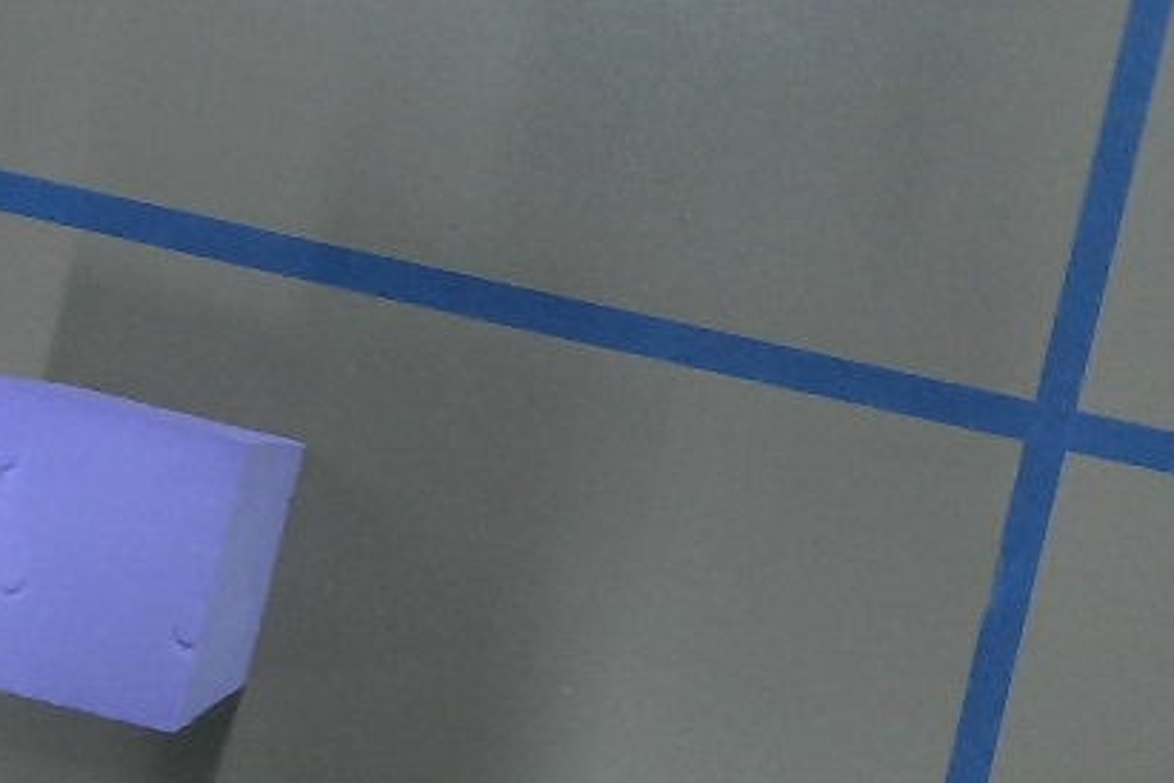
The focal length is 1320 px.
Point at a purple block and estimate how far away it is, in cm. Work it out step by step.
Location: (95, 538)
Edges: (56, 701), (131, 405)
Span in pixels = sqrt((131 - 56)**2 + (701 - 405)**2) = 305 px
Physical span ~ 5.6 cm
Depth = focal length * physical span / span in pixels = 1320 * 5.6 / 305 = 24.2 cm
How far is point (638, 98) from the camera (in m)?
0.30
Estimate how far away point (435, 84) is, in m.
0.30
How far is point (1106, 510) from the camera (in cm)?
30.2
